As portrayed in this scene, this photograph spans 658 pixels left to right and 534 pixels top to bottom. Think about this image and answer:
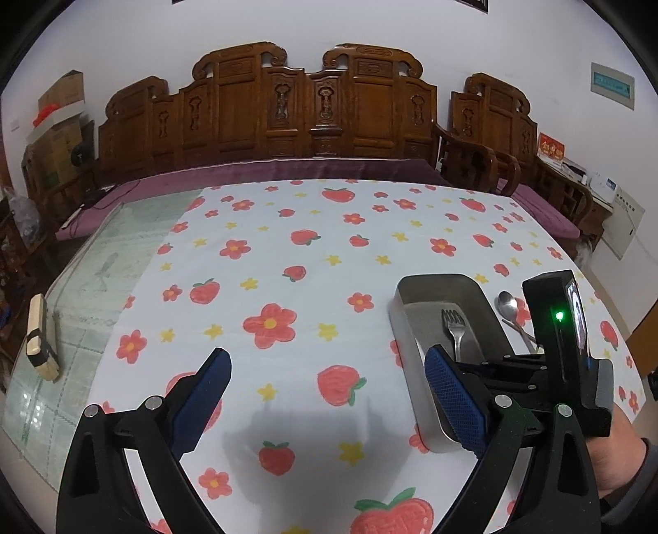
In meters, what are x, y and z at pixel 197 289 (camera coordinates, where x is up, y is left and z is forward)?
(-0.016, 0.202, 0.352)

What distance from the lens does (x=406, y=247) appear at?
1.445 ft

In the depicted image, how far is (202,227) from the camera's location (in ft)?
1.574

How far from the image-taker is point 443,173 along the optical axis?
104.7 cm

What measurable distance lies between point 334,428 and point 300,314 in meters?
0.155

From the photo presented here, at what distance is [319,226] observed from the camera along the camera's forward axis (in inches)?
18.84

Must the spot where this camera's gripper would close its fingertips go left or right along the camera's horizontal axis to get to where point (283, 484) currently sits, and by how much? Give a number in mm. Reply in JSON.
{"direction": "left", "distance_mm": 42}

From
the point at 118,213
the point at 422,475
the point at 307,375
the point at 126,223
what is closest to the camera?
the point at 422,475

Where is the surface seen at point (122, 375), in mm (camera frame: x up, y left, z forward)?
(-128, 274, 234)

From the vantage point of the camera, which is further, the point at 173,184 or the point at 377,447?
the point at 173,184

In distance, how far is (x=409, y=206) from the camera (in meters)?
0.559

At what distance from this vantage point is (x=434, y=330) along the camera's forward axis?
0.307 m

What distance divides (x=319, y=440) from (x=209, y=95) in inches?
58.78

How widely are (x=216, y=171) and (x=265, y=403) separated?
1.140 m

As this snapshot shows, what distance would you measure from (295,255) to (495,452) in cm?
39.3

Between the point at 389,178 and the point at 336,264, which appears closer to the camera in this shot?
the point at 336,264

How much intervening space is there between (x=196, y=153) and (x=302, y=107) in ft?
2.021

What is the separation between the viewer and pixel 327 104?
3.427ft

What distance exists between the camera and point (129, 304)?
32.2 cm

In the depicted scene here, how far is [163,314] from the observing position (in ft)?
1.031

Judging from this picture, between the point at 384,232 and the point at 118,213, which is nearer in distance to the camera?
the point at 384,232

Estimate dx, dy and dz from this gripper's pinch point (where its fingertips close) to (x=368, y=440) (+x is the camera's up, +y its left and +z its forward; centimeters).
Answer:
(-12.5, -3.9, 8.1)

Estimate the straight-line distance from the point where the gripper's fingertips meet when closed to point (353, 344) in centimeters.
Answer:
17.4

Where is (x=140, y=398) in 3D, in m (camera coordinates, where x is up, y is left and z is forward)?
(-0.145, 0.229, 0.218)

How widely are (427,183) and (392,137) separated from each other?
36.4cm

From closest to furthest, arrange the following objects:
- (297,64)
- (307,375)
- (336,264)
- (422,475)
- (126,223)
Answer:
(422,475) < (307,375) < (336,264) < (126,223) < (297,64)

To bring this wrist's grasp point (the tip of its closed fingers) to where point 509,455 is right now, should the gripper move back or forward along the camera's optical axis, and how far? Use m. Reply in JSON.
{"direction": "back", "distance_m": 0.089}
